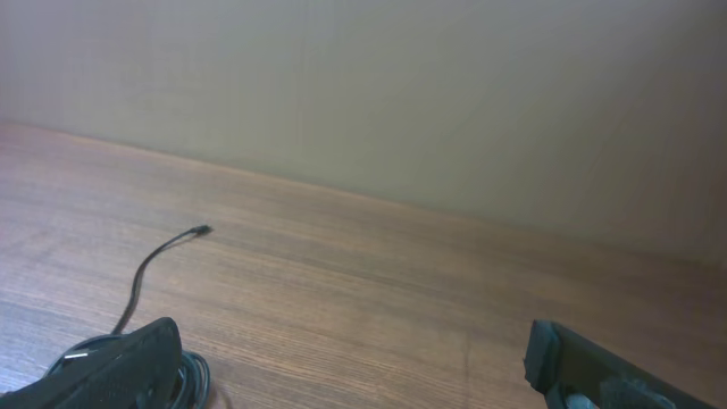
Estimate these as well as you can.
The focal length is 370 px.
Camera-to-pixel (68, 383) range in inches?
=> Pixel (68, 383) has a depth from the camera of 2.4 inches.
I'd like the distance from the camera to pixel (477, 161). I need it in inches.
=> From where the picture was taken, pixel (477, 161) is about 23.4 inches away.
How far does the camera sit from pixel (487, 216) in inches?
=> Pixel (487, 216) is at a depth of 24.7 inches.
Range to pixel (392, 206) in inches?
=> The camera's distance to pixel (392, 206) comes out to 24.1 inches.
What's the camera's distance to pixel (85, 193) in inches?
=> The camera sees pixel (85, 193) at a depth of 19.9 inches.
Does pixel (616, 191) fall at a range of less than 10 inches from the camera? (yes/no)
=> No.
